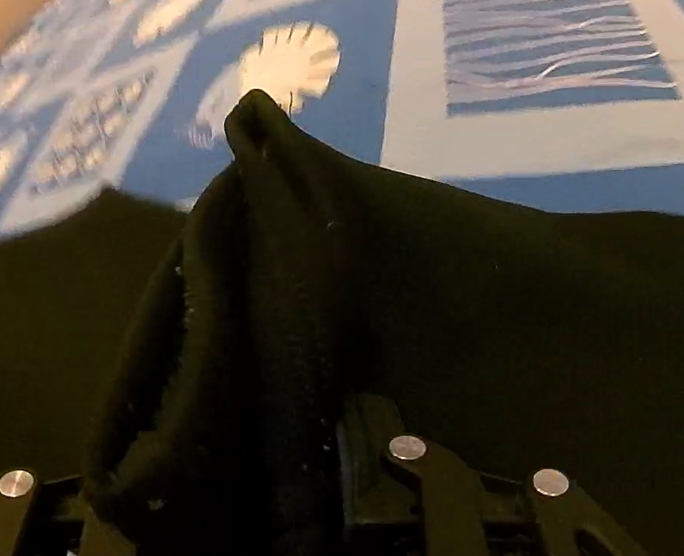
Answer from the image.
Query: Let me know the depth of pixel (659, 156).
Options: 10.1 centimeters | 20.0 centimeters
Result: 20.0 centimeters
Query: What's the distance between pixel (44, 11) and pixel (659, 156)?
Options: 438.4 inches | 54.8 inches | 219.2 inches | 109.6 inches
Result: 54.8 inches
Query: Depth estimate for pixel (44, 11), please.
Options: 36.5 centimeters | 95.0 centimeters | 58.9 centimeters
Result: 95.0 centimeters
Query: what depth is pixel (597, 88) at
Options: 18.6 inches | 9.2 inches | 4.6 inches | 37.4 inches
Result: 9.2 inches
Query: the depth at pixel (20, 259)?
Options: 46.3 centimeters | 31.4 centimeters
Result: 31.4 centimeters
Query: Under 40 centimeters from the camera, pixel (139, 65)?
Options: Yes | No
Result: No
